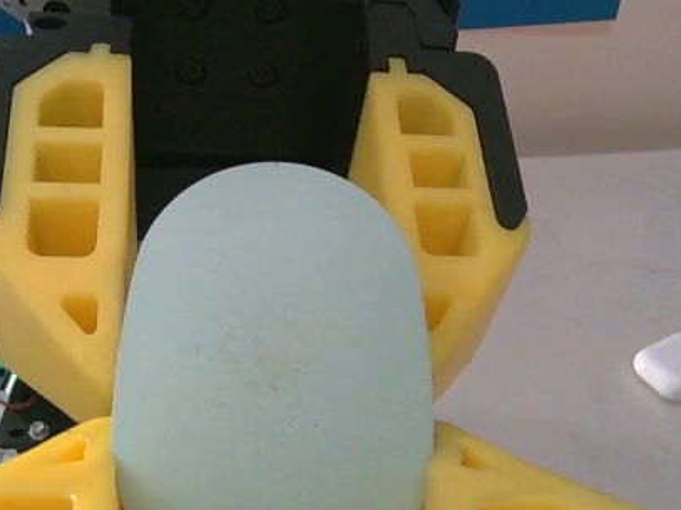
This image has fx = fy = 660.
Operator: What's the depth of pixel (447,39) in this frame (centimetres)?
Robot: Around 13.7 cm.
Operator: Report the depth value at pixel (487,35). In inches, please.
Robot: Pixel (487,35) sits about 28.1 in away.
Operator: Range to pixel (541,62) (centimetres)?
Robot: Somewhere near 74.0 cm.
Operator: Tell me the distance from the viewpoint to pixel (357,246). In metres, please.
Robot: It's 0.093 m away.
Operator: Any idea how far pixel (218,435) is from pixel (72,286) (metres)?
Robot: ~0.034 m
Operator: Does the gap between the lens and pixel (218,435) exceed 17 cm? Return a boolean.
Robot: False
